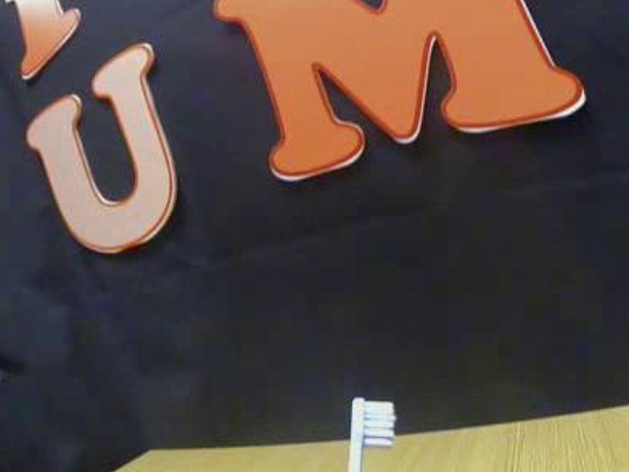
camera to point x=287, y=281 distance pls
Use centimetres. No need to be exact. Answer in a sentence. The distance from the camera to point x=287, y=281 is 65 centimetres.
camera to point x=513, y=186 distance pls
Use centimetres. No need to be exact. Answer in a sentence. The distance from the camera to point x=513, y=186 is 52 centimetres.
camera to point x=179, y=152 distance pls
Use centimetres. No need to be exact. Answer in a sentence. The distance from the camera to point x=179, y=152 is 67 centimetres.
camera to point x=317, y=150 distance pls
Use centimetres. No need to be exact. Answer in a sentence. The distance from the camera to point x=317, y=150 is 59 centimetres.
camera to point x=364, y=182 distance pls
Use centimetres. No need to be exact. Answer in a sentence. The distance from the camera to point x=364, y=182 is 58 centimetres.
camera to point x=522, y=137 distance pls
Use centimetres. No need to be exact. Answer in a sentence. The distance from the camera to point x=522, y=137 is 50 centimetres.
